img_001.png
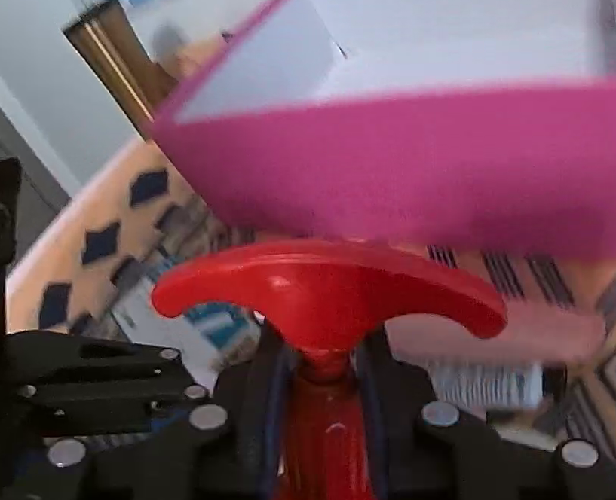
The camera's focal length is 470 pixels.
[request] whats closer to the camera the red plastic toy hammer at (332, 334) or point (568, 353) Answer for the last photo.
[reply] The red plastic toy hammer at (332, 334)
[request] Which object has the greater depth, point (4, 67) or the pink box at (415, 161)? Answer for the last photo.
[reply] Point (4, 67)
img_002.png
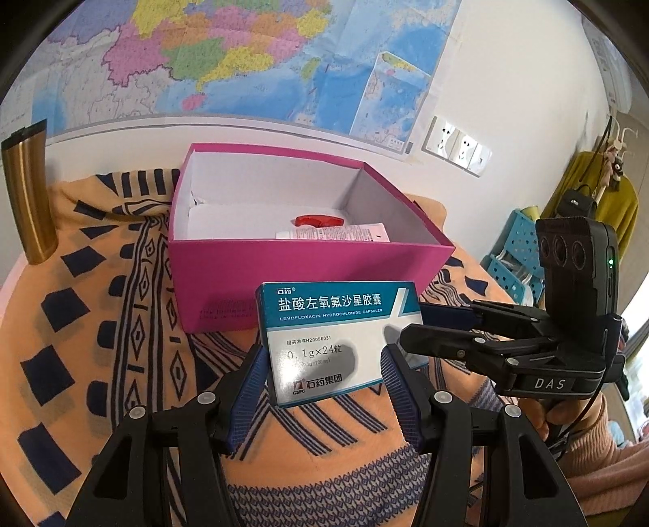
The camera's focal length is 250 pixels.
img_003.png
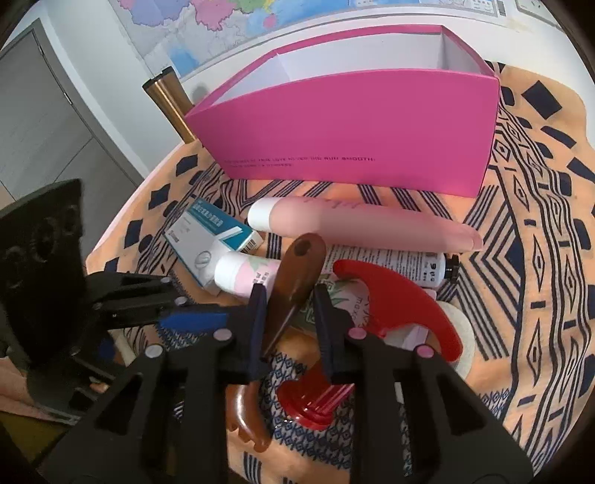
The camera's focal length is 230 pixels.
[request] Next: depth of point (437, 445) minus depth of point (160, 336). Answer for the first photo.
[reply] Approx. -20.7 centimetres
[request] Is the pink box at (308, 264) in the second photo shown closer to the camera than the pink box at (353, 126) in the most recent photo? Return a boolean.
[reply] False
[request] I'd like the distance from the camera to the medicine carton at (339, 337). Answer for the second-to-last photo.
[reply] Approx. 13.6 centimetres
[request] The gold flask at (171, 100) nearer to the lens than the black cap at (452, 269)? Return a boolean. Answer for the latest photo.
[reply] False
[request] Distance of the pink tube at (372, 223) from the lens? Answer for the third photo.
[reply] Approx. 13.2 centimetres
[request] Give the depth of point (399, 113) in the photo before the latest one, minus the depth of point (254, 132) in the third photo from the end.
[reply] 14.1 centimetres
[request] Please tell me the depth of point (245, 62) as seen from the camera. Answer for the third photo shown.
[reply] Approx. 40.1 centimetres
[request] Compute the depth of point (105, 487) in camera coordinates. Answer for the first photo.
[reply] Approx. 6.4 centimetres
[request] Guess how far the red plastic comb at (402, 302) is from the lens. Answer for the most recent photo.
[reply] Approx. 9.3 centimetres
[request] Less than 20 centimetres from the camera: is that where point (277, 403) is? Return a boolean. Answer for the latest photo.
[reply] True
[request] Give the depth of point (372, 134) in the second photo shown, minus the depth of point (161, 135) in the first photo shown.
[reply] 11.4 centimetres
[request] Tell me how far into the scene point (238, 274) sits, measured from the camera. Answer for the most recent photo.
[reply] Approx. 14.8 centimetres
